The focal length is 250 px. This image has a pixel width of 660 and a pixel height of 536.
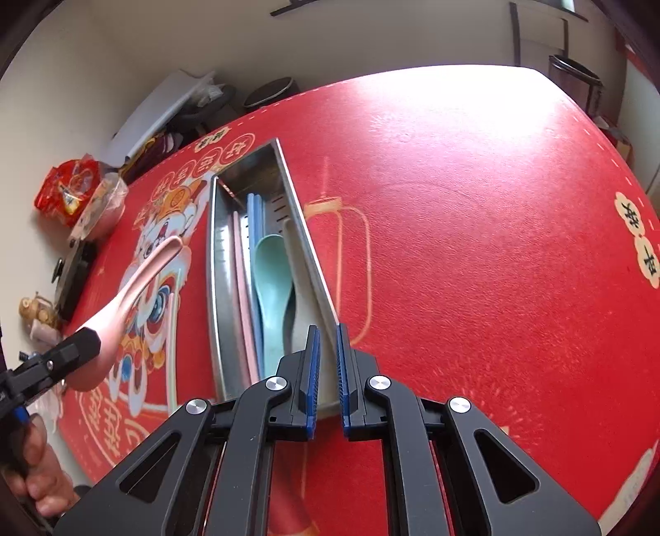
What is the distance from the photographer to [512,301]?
0.145 meters

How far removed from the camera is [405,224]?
20.2cm

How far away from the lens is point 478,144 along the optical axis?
0.693 feet

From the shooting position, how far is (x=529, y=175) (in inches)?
6.90

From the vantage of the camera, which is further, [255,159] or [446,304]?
[255,159]

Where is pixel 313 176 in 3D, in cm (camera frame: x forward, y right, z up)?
(26.9, -1.3, 10.8)

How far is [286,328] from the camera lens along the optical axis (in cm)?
17.9

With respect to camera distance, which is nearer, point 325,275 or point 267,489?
point 267,489

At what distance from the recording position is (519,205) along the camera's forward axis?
0.169 meters

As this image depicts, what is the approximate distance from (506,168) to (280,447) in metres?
0.316

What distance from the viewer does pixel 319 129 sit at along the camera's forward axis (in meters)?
0.314

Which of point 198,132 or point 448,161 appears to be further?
point 198,132

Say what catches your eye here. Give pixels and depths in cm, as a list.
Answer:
- pale grey-white spoon (298, 280): 19.2 cm
- long steel utensil tray (217, 288): 19.7 cm
- teal spoon (270, 284): 20.6 cm

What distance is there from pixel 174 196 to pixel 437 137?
17.00 inches

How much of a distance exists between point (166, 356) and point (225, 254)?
13.8cm

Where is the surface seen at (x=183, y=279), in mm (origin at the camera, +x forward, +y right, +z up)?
(276, -172, -7)

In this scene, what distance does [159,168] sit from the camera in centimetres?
52.6

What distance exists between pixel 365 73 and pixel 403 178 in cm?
104.3
